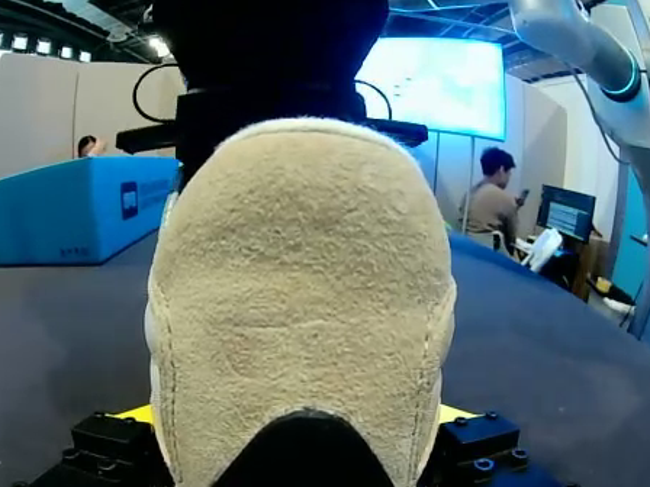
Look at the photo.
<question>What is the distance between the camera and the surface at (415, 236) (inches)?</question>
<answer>Close to 2.3 inches.</answer>
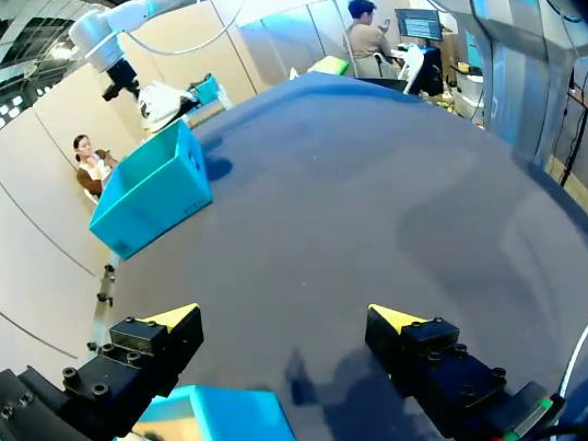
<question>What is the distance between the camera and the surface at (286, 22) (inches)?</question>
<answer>Close to 62.2 inches.</answer>
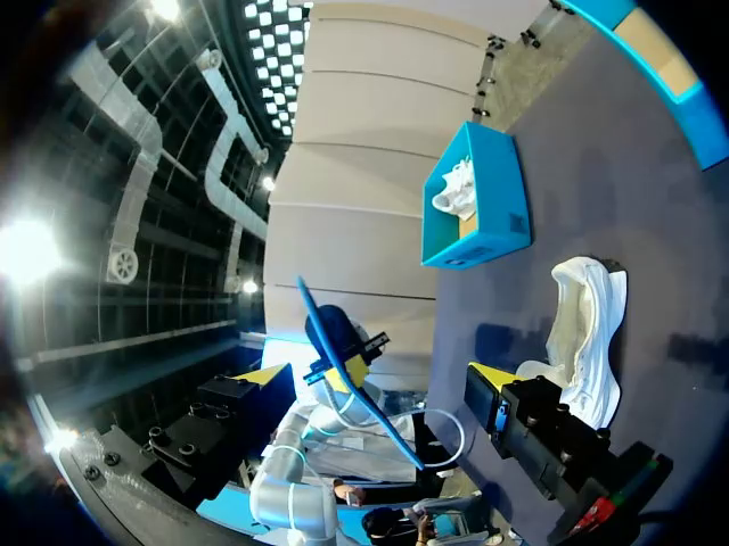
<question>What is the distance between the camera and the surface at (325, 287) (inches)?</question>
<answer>Close to 76.7 inches.</answer>
